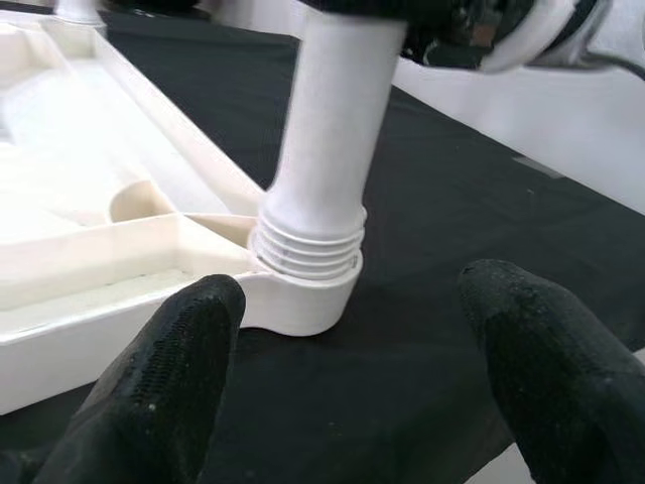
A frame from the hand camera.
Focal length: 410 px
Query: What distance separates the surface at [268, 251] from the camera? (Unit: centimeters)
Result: 20.8 cm.
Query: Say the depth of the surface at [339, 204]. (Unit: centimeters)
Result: 19.7 cm.
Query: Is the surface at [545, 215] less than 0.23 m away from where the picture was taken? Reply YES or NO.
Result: NO.
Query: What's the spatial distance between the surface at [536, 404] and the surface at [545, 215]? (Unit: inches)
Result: 18.3 in.
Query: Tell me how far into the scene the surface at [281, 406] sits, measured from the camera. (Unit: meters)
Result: 0.204 m.
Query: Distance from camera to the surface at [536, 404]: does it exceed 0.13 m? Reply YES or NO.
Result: NO.
